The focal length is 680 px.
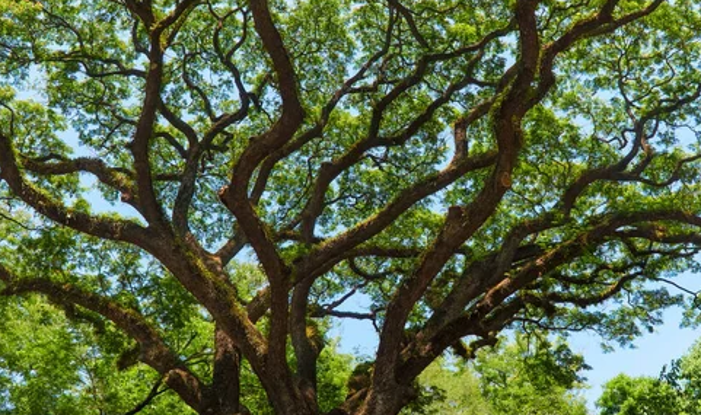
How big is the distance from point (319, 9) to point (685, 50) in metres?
6.32

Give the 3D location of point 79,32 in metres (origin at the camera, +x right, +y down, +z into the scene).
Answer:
(-4.36, -2.82, 11.02)

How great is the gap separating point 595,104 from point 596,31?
347cm

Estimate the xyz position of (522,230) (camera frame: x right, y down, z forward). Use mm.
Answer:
(2386, 323, 9401)

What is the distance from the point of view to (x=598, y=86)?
1217 centimetres

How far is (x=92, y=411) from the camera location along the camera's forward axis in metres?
14.1

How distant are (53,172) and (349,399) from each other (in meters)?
5.38

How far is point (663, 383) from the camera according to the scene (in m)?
14.5

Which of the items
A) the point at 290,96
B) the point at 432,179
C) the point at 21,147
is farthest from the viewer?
the point at 21,147

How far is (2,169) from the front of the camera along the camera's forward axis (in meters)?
8.68

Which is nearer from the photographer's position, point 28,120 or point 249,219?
point 249,219

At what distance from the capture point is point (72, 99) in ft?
38.9

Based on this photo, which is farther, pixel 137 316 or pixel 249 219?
pixel 137 316

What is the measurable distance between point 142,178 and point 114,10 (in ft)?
12.8

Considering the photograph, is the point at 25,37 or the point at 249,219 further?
the point at 25,37

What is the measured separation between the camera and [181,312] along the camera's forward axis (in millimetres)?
11852

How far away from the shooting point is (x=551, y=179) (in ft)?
41.0

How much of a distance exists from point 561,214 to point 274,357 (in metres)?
4.51

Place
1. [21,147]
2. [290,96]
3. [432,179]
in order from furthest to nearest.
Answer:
[21,147], [432,179], [290,96]

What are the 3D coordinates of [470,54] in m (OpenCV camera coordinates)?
(2.02, -2.58, 11.44)

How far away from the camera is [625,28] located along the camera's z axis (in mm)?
11525

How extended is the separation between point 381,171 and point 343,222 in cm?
144

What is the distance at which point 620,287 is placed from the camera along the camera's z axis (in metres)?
11.2
